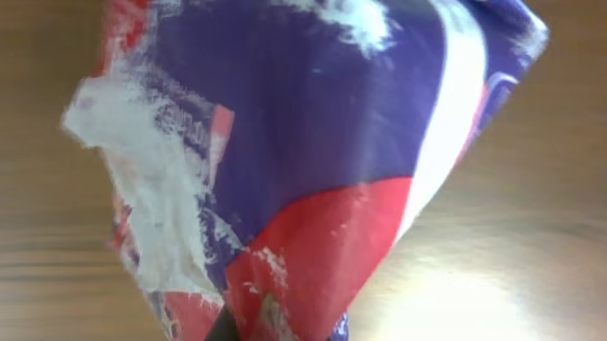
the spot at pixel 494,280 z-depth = 30.7 cm
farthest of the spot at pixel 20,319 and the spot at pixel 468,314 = the spot at pixel 468,314
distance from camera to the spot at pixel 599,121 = 29.4 cm
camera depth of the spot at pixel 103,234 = 26.2 cm
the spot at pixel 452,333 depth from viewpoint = 31.1 cm
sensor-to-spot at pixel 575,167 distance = 29.8 cm
